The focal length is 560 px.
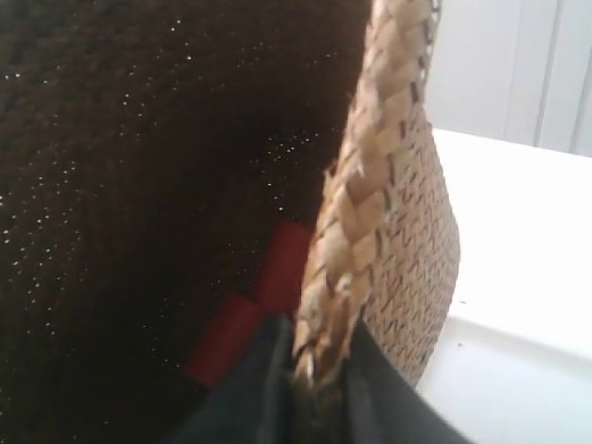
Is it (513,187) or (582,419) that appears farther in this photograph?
(513,187)

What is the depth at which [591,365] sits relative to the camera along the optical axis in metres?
0.433

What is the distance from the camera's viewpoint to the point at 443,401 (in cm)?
41.6

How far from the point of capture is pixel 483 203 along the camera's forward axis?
59.7 cm

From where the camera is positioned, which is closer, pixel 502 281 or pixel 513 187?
pixel 502 281

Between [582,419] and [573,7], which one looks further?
[573,7]

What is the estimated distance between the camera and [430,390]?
0.424 m

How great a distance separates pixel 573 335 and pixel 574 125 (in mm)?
747

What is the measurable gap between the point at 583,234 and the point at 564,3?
0.601m

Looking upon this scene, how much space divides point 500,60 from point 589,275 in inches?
27.19

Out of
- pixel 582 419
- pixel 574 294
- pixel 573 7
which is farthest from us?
pixel 573 7

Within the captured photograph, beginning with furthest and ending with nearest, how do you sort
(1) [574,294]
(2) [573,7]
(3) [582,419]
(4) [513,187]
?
(2) [573,7] > (4) [513,187] > (1) [574,294] > (3) [582,419]

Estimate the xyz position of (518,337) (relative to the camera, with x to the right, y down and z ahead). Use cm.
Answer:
(18.1, 9.4, 45.7)

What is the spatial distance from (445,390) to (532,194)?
280mm

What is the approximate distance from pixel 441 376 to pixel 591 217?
0.264m

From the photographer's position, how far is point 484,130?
1182mm

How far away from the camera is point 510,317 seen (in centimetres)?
47.5

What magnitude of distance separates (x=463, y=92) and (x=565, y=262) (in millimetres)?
717

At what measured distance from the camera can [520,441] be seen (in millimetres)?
389

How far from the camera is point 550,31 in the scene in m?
1.003

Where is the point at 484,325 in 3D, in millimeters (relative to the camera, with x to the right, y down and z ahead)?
(158, 86, 469)

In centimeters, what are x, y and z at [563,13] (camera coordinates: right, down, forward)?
(46.9, -36.7, 97.7)

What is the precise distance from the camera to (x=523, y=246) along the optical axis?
54.1 cm
